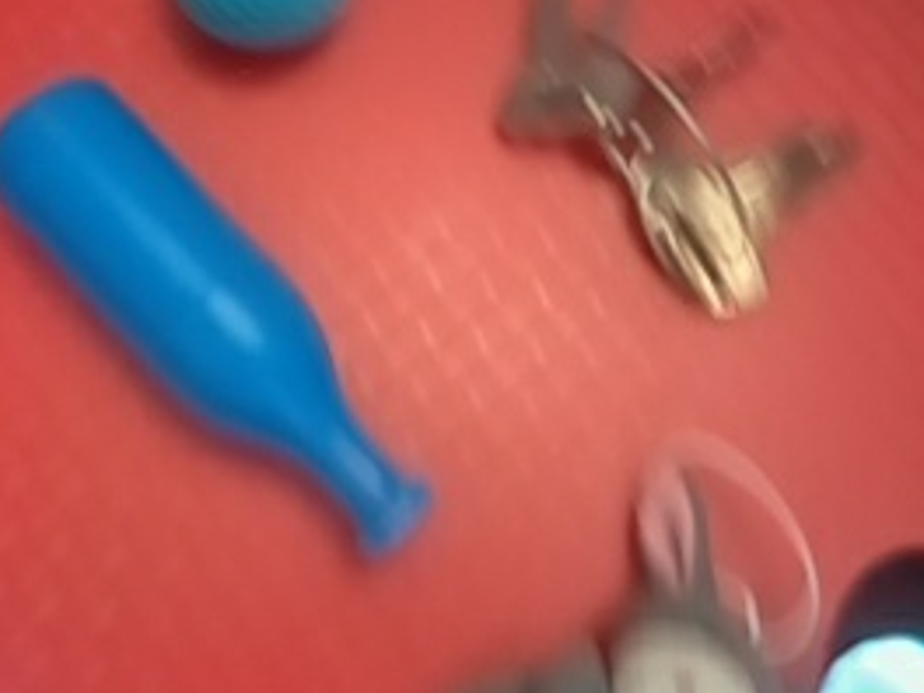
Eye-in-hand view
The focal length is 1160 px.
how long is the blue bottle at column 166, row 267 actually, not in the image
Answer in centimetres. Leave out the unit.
10.9
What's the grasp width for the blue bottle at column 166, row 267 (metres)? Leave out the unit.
0.030
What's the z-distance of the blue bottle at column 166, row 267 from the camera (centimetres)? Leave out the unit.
21.4
